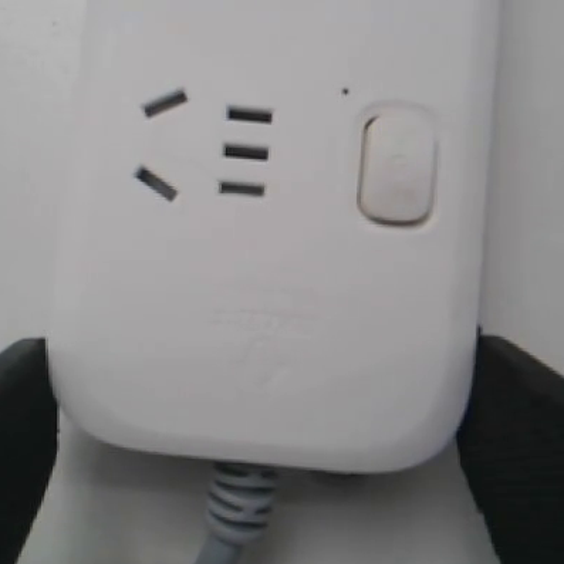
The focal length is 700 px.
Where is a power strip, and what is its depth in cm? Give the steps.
Pixel: (272, 255)
Opposite edges: (74, 170), (483, 200)
Span in pixels = sqrt((483 - 74)**2 + (200 - 170)**2) = 410 px
Actual span ~ 6.7 cm
Distance from the camera = focal length * actual span / span in pixels = 700 * 6.7 / 410 = 11.4 cm
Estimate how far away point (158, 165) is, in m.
0.111
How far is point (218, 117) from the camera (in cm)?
11.2
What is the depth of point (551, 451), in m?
0.093
